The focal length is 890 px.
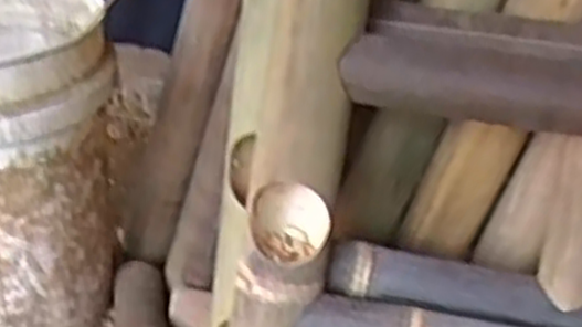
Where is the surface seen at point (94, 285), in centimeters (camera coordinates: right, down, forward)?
(-22.9, 14.2, 101.6)

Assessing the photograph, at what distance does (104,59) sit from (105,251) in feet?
0.76

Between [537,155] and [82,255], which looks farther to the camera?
[82,255]

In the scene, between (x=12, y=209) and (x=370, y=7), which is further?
(x=12, y=209)

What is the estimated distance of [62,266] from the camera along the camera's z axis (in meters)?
0.96

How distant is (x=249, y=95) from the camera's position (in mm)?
783

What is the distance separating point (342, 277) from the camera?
81.3 centimetres

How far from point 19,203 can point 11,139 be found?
8.5 cm

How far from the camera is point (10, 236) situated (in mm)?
900

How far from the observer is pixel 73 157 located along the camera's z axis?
912 millimetres

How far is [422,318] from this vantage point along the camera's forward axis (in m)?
0.75

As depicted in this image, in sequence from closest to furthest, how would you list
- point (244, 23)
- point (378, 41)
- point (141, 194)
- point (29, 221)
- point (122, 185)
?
1. point (378, 41)
2. point (244, 23)
3. point (29, 221)
4. point (141, 194)
5. point (122, 185)

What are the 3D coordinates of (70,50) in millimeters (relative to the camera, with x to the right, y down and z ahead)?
(-219, -112, 867)

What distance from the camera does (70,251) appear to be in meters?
0.96

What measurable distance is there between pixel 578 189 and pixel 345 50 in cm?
26.0

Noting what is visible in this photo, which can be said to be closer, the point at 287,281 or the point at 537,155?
the point at 287,281

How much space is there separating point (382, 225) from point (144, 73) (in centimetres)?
73.8

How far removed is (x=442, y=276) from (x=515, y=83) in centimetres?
18.9

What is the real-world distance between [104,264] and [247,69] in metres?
0.35

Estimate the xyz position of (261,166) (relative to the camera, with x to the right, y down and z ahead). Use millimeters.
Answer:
(-26, 2, 757)

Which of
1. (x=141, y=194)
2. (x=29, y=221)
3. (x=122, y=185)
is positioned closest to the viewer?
(x=29, y=221)

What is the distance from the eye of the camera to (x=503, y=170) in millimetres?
886

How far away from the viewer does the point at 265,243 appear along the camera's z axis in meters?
0.79
